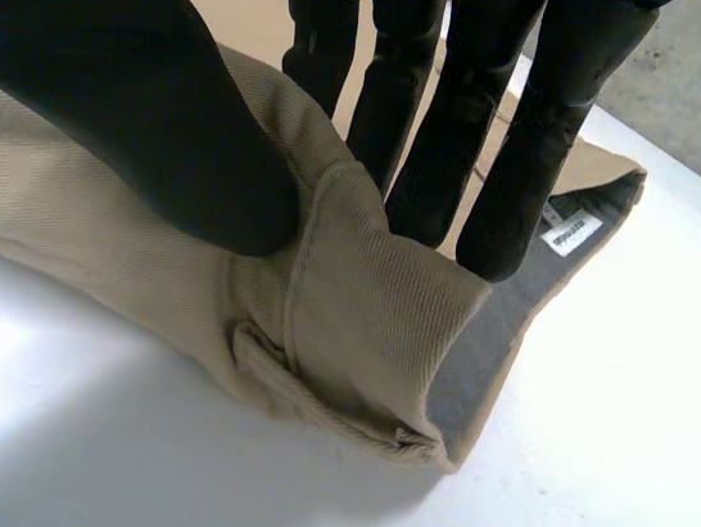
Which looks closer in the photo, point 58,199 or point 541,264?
point 58,199

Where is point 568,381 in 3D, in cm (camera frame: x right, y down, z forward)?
(9.1, 4.9, 21.3)

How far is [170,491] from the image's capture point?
0.119 meters

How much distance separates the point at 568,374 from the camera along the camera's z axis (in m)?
0.216

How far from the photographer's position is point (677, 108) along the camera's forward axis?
0.607m

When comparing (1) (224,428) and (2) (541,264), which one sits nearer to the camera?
(1) (224,428)

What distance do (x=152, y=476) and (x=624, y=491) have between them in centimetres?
16.3

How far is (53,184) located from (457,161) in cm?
10.3

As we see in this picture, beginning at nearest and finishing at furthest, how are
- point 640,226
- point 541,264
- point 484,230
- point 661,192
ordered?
1. point 484,230
2. point 541,264
3. point 640,226
4. point 661,192

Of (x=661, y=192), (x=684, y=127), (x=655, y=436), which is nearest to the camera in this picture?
(x=655, y=436)

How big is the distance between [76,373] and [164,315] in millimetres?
26

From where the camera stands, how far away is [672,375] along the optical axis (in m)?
0.253

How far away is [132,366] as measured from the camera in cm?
13.5

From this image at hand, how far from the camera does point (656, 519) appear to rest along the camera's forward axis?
18.1 cm

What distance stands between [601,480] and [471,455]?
56 millimetres

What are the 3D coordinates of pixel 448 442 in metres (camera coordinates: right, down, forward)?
(0.031, 0.057, 0.162)

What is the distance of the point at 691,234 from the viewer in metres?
0.424

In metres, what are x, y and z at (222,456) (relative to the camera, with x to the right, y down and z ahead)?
(-0.033, 0.050, 0.129)

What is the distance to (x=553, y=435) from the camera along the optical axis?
0.187 metres

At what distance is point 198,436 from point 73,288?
2.22 inches

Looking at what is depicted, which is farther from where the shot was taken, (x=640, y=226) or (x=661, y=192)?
(x=661, y=192)

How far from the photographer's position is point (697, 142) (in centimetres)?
60.7
